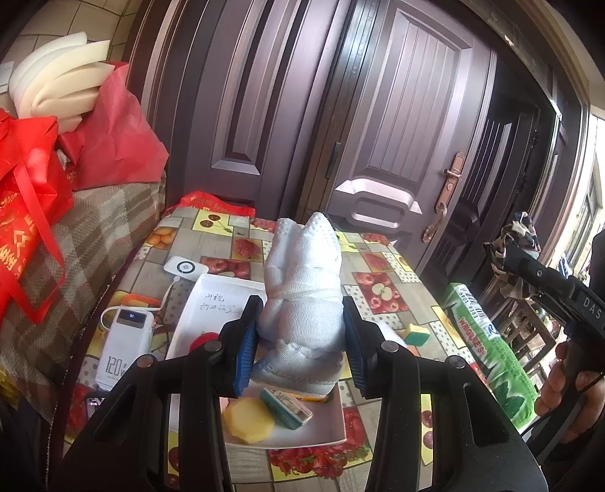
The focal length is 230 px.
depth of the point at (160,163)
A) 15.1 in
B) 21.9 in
B

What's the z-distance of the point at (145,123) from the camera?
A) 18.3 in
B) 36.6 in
A

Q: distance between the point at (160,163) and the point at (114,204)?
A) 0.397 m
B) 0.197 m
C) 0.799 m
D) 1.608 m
B

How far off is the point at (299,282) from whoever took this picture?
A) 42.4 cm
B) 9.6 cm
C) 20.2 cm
B

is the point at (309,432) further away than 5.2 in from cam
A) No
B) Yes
B

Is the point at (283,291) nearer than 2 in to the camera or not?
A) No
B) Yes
A

